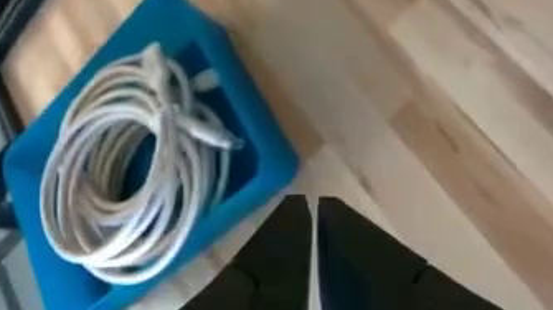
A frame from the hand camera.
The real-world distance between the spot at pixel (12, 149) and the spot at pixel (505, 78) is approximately 43 centimeters.
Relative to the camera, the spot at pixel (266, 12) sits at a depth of 45 centimeters.
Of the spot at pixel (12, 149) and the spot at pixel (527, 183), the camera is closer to the spot at pixel (527, 183).
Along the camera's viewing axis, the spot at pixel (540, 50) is 33 centimeters out.
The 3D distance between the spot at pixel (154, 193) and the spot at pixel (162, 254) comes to 4 centimeters.
